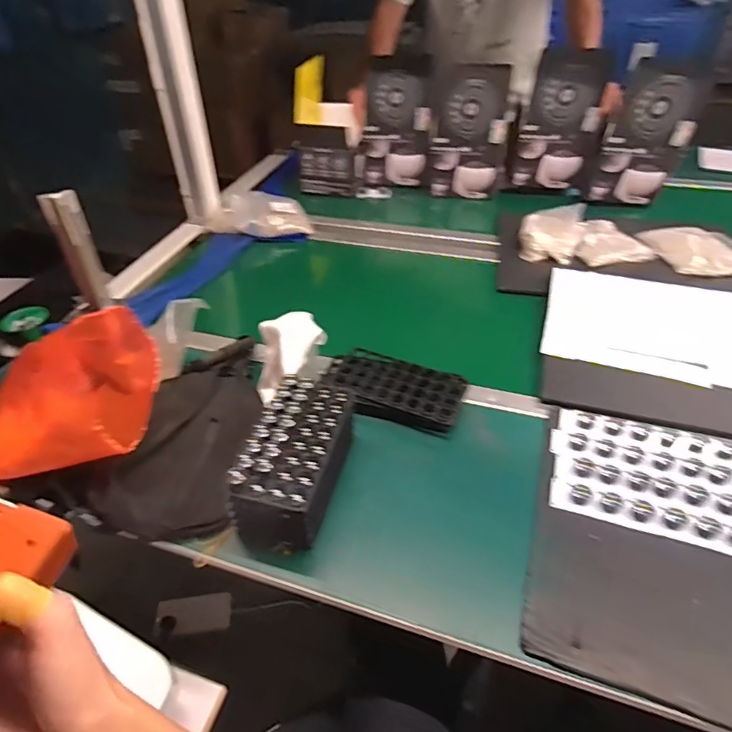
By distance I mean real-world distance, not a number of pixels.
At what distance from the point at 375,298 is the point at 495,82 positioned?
591 mm

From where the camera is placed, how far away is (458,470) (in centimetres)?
79.2

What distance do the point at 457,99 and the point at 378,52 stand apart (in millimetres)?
345

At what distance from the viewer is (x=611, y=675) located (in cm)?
47.2

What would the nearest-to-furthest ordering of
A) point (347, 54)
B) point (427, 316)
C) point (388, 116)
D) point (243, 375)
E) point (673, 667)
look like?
point (673, 667)
point (243, 375)
point (388, 116)
point (427, 316)
point (347, 54)

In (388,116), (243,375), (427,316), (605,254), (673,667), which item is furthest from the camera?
(427,316)

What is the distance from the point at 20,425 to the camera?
0.631 m

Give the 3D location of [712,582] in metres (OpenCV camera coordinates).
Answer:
(0.365, 0.231, 0.545)

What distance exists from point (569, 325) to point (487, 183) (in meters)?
0.578

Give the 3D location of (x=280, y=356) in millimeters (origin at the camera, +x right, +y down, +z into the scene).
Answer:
(-125, -13, 715)

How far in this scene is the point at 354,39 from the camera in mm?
2449

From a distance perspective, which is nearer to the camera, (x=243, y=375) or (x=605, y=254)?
(x=243, y=375)

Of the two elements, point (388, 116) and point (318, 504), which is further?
point (388, 116)

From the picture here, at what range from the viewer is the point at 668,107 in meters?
1.120

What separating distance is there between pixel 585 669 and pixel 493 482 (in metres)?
0.311

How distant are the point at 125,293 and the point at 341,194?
64.6 cm

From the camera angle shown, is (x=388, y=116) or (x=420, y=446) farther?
(x=388, y=116)

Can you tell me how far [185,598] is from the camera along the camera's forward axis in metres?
1.203

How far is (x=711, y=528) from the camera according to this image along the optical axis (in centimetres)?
58.7

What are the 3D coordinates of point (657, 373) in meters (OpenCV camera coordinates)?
(0.440, 0.013, 0.791)

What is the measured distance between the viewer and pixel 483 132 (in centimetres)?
122.1

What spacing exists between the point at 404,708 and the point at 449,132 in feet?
3.891

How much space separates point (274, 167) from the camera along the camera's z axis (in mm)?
1520
